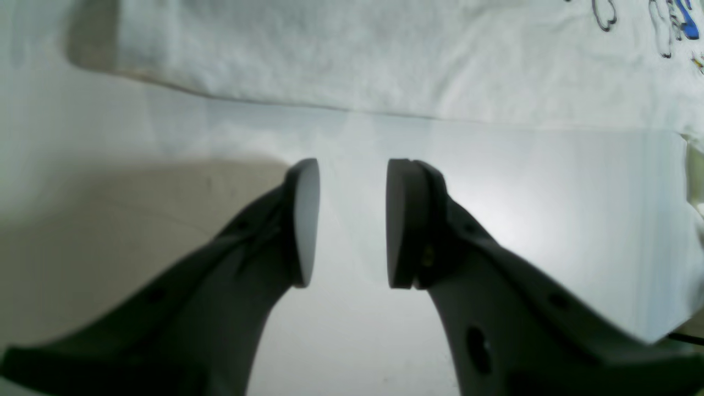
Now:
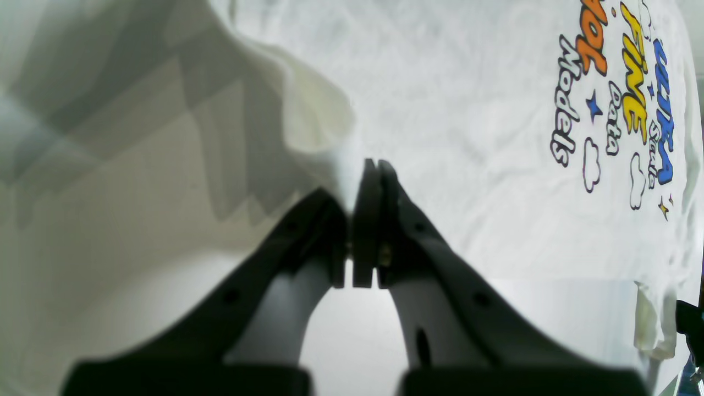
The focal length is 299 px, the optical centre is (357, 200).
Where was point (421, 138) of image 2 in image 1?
out of view
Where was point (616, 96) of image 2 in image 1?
out of view
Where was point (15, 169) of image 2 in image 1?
out of view
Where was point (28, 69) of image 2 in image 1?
out of view
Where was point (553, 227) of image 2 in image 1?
[559, 69]
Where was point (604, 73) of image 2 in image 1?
out of view
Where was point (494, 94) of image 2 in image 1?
out of view
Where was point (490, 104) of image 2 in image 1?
out of view
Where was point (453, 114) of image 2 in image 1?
out of view
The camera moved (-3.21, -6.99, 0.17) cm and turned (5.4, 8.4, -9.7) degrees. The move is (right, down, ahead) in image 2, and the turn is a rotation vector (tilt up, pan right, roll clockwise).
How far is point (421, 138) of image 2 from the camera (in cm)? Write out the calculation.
In image 1: out of view, so can't triangulate
Depth by eye ≈ 16.7 cm
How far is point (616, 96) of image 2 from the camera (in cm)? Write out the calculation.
In image 1: out of view, so can't triangulate
Depth by eye ≈ 30.9 cm
